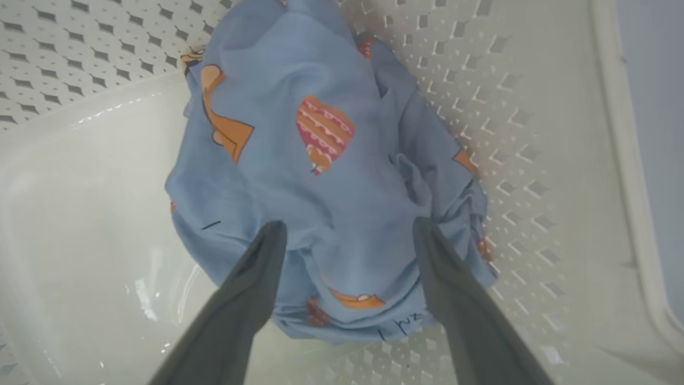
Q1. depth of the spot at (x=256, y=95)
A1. The spot at (x=256, y=95) sits about 10.5cm away.

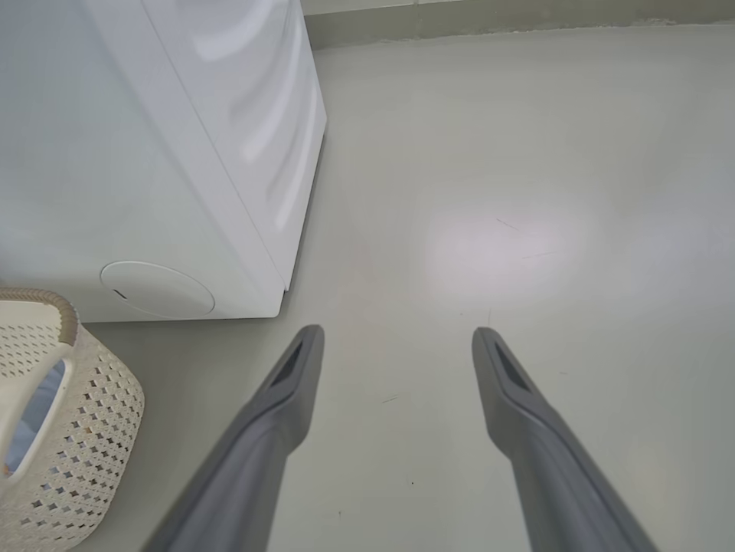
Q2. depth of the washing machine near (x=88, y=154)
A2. The washing machine near (x=88, y=154) sits about 24.7cm away.

